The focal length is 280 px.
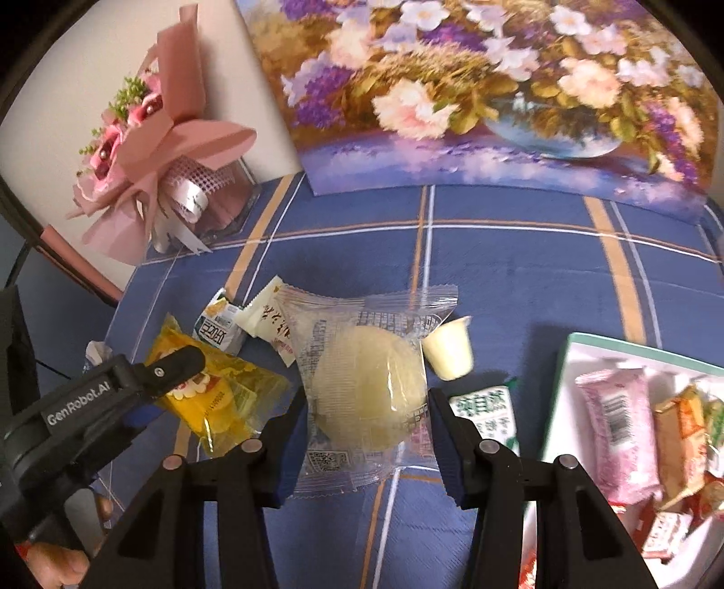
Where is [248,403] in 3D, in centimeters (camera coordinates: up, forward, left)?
(-5.2, 15.7, 7.3)

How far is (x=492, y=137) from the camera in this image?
0.738ft

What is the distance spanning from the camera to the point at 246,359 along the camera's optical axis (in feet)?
0.849

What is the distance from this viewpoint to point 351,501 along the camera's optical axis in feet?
0.573

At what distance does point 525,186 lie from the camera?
0.255 metres

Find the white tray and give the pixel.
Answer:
(565, 389)

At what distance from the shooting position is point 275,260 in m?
0.311

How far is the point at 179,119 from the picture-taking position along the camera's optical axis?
20.1 centimetres

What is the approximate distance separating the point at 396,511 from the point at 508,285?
0.200 meters

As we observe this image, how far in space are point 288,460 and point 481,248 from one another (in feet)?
0.781

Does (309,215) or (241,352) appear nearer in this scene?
(241,352)

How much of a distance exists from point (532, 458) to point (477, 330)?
0.357 feet

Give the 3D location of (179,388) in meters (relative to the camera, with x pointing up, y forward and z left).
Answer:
(-0.041, 0.132, 0.109)

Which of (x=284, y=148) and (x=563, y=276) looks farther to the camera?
(x=284, y=148)

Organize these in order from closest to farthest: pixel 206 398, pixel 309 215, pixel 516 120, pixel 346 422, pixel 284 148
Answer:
pixel 346 422, pixel 206 398, pixel 516 120, pixel 309 215, pixel 284 148

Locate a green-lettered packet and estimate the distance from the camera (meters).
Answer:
(487, 410), 0.158 meters

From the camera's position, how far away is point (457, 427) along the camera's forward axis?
81mm

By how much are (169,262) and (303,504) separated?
464 mm

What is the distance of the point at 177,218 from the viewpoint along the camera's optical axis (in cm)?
27.9
